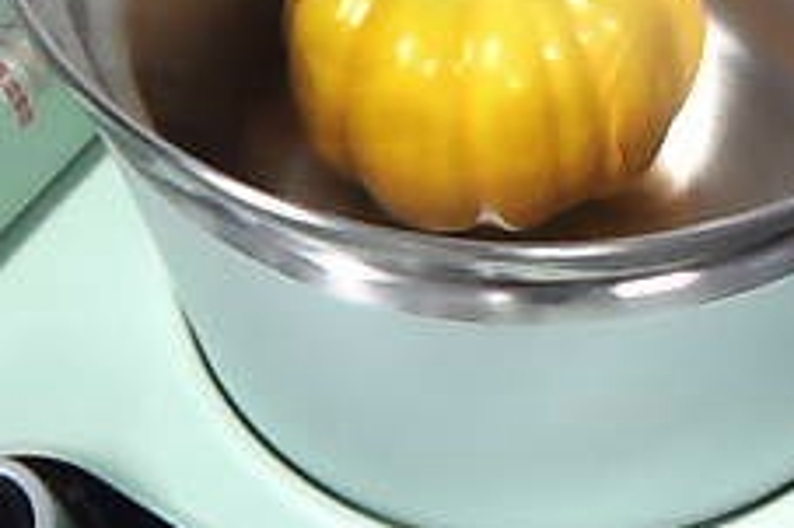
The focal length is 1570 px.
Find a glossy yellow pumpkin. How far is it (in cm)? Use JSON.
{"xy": [498, 47], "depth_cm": 27.8}
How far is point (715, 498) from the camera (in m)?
0.270
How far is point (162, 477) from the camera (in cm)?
28.7
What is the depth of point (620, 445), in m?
0.244
